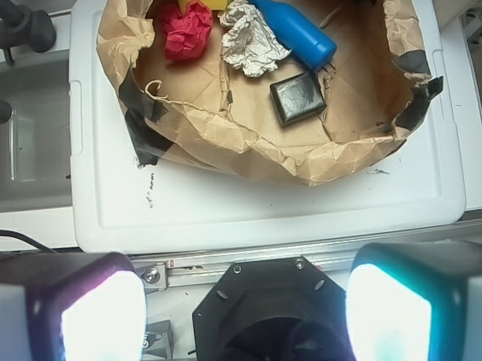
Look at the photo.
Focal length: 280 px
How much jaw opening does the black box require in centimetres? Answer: 4.9
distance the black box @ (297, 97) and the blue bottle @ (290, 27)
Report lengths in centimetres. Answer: 7.1
